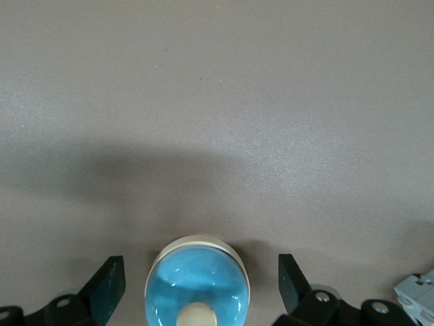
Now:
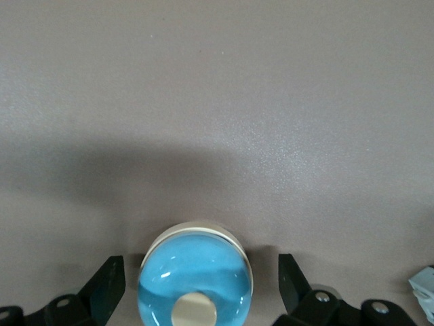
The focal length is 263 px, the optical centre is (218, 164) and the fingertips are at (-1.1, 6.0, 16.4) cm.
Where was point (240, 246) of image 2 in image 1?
[238, 258]
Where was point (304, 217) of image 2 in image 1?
[301, 217]
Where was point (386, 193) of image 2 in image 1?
[376, 202]
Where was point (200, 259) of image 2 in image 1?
[202, 271]
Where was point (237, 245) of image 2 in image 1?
[235, 257]
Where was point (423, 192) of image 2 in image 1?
[407, 206]
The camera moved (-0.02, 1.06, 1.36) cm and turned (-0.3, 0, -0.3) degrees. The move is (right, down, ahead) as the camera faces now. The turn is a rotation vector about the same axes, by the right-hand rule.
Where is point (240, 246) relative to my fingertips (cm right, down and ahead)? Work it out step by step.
Match in image 1: (238, 258)
Lens distortion: small
With the camera's turn undone = (238, 258) rotated by (0.3, 0, 0.3) degrees = (237, 257)
Disparity in y = 257 − 246 = 11 px
Pixels from centre = 257 − 164 = 93 px
Depth = (focal length × move down − pixels from centre × move ahead) ÷ disparity = (263 × 1.06 − 93 × 1.36) ÷ 11 = (278.78 − 126.48) ÷ 11 = 152.3 ÷ 11 = 13.8 cm
Right of the camera = (x − centre x) × depth ÷ focal length = (240 − 218) × 13.8 ÷ 263 = 1.2 cm
Down from the camera = (y − centre y) × depth ÷ focal length = (246 − 164) × 13.8 ÷ 263 = 4.3 cm
From the fingertips = (right, down, depth) − fingertips = (1.2, 4.3, 13.8) − (-1.1, 6.0, 16.4) = (2.3, -1.7, -2.6) cm
Between the fingers? no
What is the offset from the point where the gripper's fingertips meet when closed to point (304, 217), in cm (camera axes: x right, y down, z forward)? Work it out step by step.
Match in image 1: (301, 217)
Lens distortion: small
With the camera's turn undone = (301, 217) rotated by (0.3, 0, 0.3) degrees = (301, 216)
Disparity in x = 301 − 304 = -3 px, too small to triangulate
Depth ≈ 15.4 cm
Right of the camera = (x − centre x) × depth ÷ focal length = (304 − 218) × 15.4 ÷ 263 = 5.0 cm
Down from the camera = (y − centre y) × depth ÷ focal length = (217 − 164) × 15.4 ÷ 263 = 3.1 cm
From the fingertips = (right, down, depth) − fingertips = (5.0, 3.1, 15.4) − (-1.1, 6.0, 16.4) = (6.1, -2.9, -1.0) cm
Between the fingers? no
